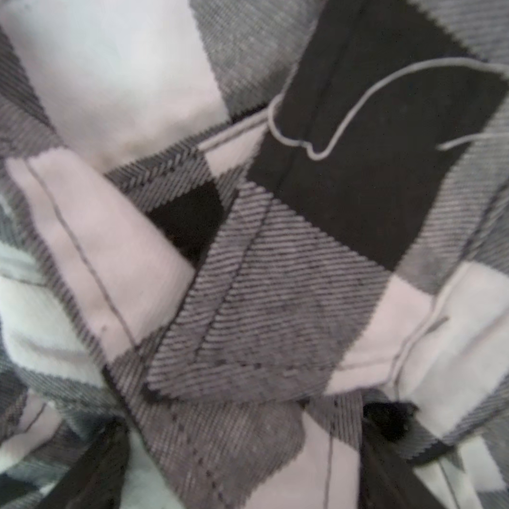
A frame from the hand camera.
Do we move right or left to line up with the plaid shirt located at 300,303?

I'd say right.

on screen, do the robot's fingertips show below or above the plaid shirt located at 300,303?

In the picture, the robot's fingertips are below the plaid shirt located at 300,303.

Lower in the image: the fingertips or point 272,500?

In the image, point 272,500 appears lower than the fingertips.

